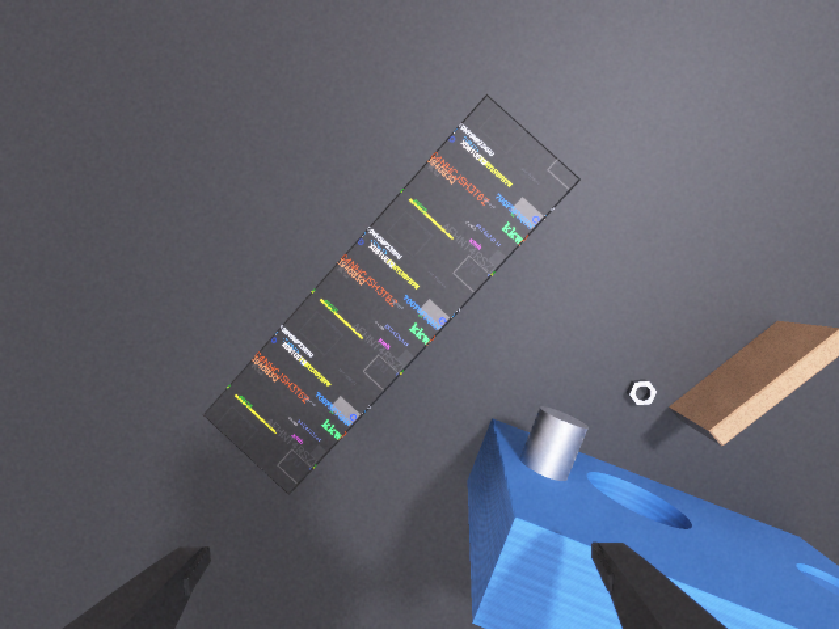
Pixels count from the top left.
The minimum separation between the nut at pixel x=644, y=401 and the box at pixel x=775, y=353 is 1.2 cm.
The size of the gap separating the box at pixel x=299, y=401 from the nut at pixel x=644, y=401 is 10.2 cm.
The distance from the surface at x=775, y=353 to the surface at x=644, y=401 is 6.8 cm.
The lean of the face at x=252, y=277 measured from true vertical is 90°.
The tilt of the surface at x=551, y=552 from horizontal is 0°.
